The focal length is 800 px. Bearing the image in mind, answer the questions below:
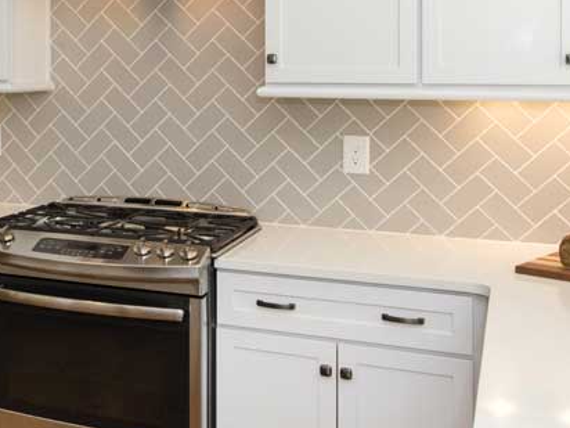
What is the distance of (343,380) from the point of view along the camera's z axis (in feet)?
7.13

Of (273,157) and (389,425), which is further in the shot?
(273,157)

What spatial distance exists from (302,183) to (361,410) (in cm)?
87

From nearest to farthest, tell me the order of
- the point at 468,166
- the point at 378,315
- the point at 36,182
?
the point at 378,315 → the point at 468,166 → the point at 36,182

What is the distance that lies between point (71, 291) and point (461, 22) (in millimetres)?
1351

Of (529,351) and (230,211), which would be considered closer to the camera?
(529,351)

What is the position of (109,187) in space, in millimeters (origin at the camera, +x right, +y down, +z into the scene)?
(-655, -99, 2977)

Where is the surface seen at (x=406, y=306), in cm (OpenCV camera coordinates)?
(32, 24, 211)

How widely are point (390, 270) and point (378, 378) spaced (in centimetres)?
29

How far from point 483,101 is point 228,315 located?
1.05m

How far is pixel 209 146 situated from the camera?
284cm

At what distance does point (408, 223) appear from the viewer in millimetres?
2646

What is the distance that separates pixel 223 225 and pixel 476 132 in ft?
2.84

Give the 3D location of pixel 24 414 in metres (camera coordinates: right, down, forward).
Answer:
(-0.80, 0.62, 2.47)

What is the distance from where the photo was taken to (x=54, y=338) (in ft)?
7.85

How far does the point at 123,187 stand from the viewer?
296cm

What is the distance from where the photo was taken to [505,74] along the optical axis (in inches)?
84.7

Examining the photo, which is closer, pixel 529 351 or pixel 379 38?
pixel 529 351

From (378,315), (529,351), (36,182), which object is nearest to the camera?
(529,351)

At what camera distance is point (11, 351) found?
2.47 m

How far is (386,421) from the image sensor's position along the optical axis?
215 centimetres

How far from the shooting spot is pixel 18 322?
244cm

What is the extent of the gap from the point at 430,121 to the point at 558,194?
1.50 ft
